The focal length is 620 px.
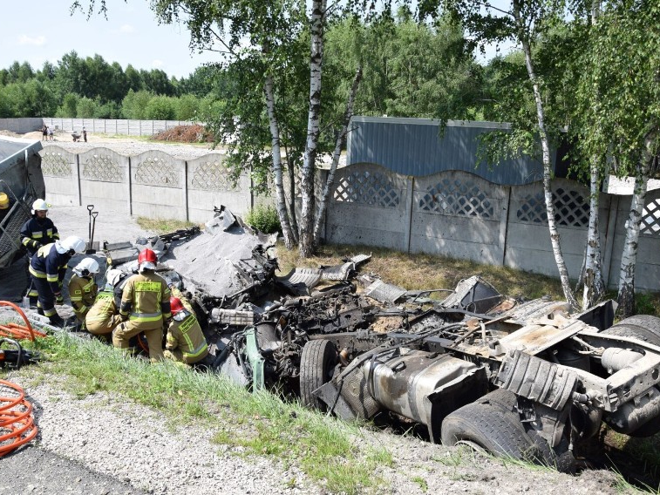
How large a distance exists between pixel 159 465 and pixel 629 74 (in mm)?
6490

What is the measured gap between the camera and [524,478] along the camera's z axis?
4.05 meters

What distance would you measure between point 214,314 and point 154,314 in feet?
2.65

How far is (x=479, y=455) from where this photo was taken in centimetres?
444

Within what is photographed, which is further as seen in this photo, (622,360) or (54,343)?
(54,343)

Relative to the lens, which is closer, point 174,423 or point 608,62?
point 174,423

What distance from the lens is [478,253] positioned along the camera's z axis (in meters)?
11.2

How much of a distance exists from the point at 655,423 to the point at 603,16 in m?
4.91

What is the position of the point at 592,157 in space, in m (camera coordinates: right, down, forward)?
(3.28, -1.13, 7.77)

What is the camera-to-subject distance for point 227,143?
43.5 feet

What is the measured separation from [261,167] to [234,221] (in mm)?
2811

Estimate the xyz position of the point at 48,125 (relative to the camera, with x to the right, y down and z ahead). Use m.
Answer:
(-25.37, -10.96, 56.14)

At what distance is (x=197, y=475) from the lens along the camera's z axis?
4219 millimetres

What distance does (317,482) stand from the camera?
4.12 metres

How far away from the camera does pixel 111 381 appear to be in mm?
5712

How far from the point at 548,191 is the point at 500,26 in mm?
2596

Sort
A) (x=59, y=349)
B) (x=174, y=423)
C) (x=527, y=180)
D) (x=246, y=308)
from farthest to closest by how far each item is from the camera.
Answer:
(x=527, y=180) > (x=246, y=308) > (x=59, y=349) > (x=174, y=423)

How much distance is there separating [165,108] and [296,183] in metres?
51.6

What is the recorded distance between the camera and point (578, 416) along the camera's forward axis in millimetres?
4796

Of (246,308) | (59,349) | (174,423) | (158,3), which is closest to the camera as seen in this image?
(174,423)

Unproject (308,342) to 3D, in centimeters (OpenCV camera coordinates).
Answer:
(-22, 97, 635)

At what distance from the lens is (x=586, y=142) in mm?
7736

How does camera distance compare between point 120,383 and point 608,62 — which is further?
point 608,62
